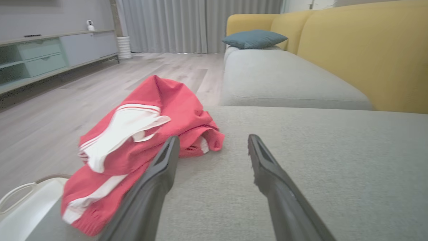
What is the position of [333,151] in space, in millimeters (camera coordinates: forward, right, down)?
(295, 206, 54)

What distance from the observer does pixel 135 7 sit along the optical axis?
3397 mm

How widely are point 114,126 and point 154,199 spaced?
0.719 ft

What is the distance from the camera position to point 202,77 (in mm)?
2114

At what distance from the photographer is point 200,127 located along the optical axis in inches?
11.25

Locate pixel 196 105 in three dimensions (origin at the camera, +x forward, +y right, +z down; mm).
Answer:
(305, -30, -25)

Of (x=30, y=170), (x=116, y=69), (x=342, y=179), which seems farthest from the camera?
(x=116, y=69)

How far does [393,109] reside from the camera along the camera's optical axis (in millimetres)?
604

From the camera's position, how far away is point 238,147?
0.315 meters

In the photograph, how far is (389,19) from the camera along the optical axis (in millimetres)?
635

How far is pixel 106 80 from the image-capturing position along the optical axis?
78.48 inches

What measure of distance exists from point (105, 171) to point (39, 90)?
7.605ft

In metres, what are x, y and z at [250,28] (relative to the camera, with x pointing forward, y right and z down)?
(2.641, 0.542, -1.377)

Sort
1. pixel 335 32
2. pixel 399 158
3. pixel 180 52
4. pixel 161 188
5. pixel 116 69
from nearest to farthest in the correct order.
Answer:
pixel 161 188, pixel 399 158, pixel 335 32, pixel 116 69, pixel 180 52

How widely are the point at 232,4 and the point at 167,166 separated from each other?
3.904 metres

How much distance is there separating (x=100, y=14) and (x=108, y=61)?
710mm

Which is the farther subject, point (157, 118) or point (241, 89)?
point (241, 89)

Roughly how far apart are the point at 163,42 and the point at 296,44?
115.50 inches

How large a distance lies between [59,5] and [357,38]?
3023mm

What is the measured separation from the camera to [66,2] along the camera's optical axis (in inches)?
83.98

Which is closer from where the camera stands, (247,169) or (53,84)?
(247,169)

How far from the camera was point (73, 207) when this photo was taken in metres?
0.188

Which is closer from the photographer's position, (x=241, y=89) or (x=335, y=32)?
(x=241, y=89)
